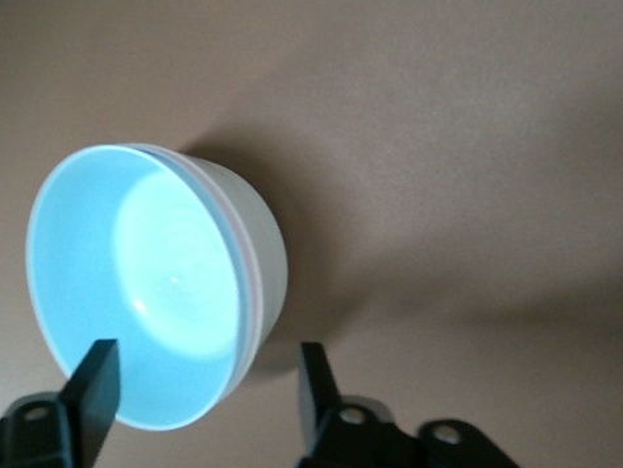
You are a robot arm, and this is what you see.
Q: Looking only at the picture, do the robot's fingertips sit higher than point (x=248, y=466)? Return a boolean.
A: True.
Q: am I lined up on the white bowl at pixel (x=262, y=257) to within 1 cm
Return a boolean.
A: false
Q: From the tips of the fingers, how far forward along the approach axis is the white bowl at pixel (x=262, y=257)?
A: Around 0.052 m to go.
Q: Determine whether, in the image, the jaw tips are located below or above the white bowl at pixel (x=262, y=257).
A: The jaw tips appear below the white bowl at pixel (x=262, y=257) in the image.
